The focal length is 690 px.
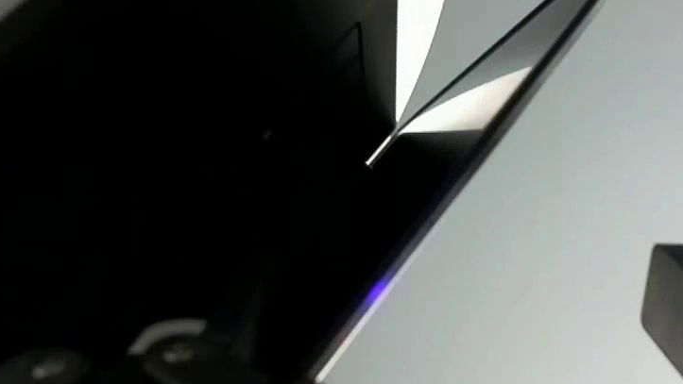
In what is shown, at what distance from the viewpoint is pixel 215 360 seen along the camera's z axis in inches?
4.34

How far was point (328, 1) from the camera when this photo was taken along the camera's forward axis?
10.03 inches

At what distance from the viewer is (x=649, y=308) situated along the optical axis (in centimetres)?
16.2

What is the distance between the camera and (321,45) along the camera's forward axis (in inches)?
10.53

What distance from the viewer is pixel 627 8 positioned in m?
1.090
